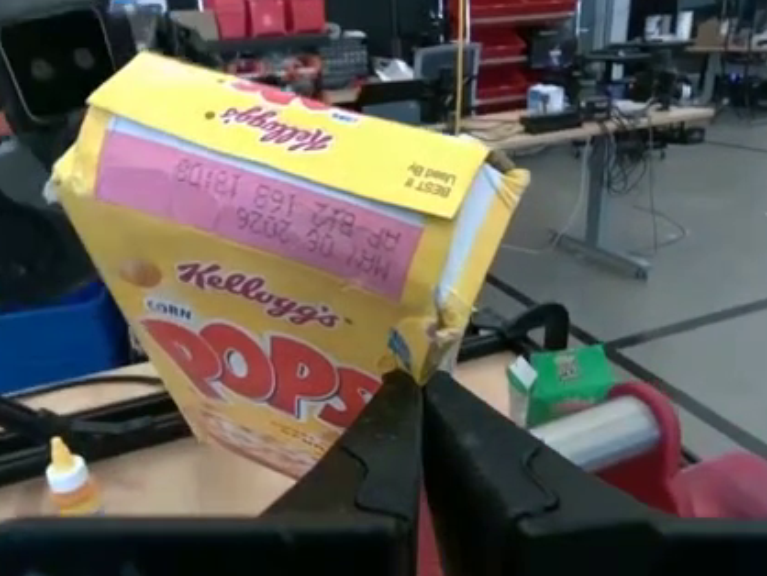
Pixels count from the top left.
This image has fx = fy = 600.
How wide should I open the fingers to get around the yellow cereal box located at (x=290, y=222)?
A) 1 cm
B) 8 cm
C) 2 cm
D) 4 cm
B)

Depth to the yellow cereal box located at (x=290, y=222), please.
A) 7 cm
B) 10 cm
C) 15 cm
B)

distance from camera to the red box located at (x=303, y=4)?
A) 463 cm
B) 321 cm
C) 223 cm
C)

